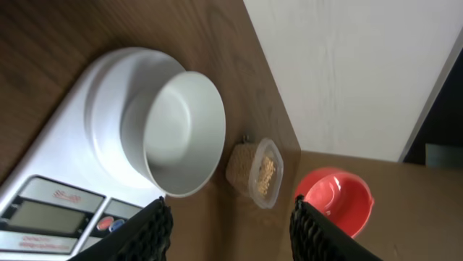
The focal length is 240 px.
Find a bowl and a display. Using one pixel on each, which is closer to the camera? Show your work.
Bowl: at (172, 129), depth ≈ 26.7 cm
Display: at (37, 216), depth ≈ 18.1 cm
Compare the depths: 18.1 < 26.7
Answer: display
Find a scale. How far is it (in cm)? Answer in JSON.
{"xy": [74, 191], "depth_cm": 20.0}
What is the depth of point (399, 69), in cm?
49.9
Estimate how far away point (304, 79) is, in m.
0.62
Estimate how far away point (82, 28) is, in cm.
20.9
